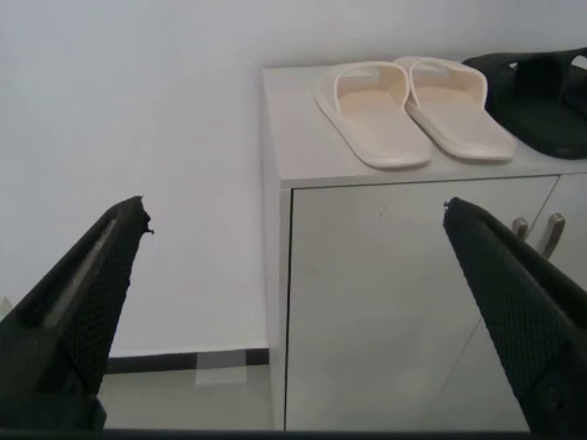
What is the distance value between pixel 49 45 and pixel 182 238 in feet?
1.293

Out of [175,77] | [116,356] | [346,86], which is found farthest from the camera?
[116,356]

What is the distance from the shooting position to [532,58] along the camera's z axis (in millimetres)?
483

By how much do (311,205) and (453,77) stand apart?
0.816 ft

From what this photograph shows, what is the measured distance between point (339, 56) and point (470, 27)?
0.210 m

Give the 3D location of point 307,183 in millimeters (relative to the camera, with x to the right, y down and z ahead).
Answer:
(12, -33, 369)

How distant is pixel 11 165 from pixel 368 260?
606 mm

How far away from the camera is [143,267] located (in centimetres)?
81.1

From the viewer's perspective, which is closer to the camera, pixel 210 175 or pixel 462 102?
pixel 462 102

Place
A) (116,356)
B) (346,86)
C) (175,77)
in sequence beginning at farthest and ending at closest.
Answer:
(116,356), (175,77), (346,86)

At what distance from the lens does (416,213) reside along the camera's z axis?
16.40 inches

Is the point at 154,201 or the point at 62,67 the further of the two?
the point at 154,201

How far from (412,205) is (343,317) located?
0.183m

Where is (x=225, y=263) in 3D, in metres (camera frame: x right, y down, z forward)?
(-0.145, 0.092, 0.832)

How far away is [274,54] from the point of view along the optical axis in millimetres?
606

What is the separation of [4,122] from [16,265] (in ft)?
1.039

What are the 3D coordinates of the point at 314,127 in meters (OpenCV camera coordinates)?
(0.022, -0.102, 0.442)

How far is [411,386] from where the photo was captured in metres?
0.678

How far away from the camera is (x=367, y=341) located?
56.1 centimetres

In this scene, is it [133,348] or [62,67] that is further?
[133,348]

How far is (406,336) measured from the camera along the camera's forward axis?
568 millimetres

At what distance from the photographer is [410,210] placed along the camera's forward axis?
0.413 meters

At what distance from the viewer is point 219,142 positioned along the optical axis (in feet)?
2.198
